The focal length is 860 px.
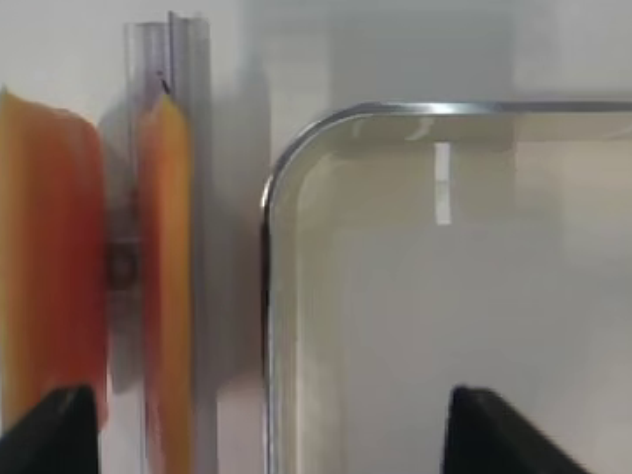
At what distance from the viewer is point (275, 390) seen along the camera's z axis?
0.248 meters

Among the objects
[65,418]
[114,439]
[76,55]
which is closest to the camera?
[65,418]

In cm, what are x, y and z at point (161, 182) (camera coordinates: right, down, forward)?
(-2.7, -0.9, 14.8)

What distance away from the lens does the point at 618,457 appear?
0.858ft

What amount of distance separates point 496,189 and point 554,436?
2.98 inches

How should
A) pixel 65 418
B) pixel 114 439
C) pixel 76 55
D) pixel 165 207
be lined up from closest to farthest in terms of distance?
1. pixel 65 418
2. pixel 165 207
3. pixel 76 55
4. pixel 114 439

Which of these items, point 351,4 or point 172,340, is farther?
point 351,4

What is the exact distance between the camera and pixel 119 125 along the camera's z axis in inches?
9.14

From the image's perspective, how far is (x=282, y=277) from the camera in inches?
9.58

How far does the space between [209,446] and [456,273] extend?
8.8cm

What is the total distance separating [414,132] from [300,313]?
0.199 ft

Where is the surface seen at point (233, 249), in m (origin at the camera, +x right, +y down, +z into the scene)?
(-0.023, 0.003, 0.241)

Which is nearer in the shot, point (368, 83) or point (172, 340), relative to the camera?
point (172, 340)

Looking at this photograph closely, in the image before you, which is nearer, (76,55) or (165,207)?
(165,207)

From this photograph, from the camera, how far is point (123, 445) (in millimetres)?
249

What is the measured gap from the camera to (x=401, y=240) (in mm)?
246

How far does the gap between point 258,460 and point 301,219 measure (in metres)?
0.073

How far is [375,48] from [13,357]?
0.434 ft

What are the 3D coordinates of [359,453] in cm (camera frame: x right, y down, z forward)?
(1.3, 6.4, 25.5)

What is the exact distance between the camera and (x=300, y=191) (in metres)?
0.241

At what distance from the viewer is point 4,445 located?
96 mm

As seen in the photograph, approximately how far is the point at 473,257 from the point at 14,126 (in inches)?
5.72

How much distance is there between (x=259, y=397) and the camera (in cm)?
24.9
